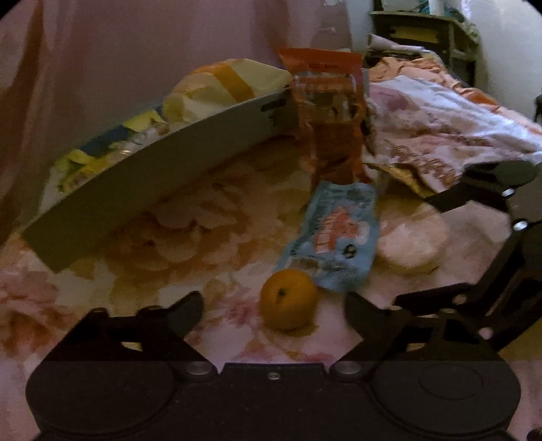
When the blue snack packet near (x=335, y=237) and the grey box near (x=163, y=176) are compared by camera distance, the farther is the blue snack packet.
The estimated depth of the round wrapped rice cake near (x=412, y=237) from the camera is 6.2 inches.
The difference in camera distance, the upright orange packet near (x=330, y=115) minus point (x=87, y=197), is 3.2 inches.
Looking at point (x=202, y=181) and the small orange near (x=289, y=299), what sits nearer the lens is the small orange near (x=289, y=299).
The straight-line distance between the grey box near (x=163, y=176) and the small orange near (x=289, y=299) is 3.9 inches.
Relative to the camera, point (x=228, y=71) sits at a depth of 6.0 inches.
